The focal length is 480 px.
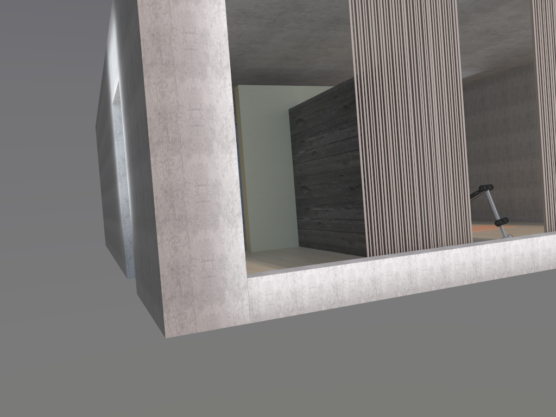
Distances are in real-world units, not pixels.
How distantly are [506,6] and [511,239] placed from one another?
2.90m

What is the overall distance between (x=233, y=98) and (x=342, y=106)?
3.85 m

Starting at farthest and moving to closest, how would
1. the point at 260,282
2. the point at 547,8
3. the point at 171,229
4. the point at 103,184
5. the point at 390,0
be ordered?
the point at 103,184 > the point at 547,8 > the point at 390,0 > the point at 260,282 > the point at 171,229

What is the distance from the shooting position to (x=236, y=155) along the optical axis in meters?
3.27

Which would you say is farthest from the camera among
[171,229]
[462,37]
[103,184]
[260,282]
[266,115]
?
[103,184]

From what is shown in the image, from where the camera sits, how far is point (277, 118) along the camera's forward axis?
7.43m

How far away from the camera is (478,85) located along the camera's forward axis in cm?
946

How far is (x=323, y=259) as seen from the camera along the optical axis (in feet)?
19.2

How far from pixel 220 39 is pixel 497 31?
4721 mm

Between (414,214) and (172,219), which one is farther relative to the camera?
(414,214)

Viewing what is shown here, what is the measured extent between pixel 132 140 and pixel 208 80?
1132mm

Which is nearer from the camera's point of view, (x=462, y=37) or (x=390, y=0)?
(x=390, y=0)

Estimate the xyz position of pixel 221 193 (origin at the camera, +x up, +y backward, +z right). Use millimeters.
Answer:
(104, -3224, -380)

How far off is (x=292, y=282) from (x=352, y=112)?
9.81 ft

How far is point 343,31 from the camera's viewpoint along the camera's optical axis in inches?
233

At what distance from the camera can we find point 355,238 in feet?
19.5

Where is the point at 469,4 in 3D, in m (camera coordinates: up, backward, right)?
(2.26, -5.33, 2.12)

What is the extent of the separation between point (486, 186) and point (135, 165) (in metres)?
4.43

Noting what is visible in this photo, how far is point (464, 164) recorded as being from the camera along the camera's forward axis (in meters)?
4.28

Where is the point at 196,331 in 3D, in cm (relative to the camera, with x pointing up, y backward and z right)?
(-81, -316, -53)

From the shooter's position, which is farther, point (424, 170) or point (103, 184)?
point (103, 184)

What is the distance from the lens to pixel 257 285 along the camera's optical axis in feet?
10.9

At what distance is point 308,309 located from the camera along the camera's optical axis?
11.4ft
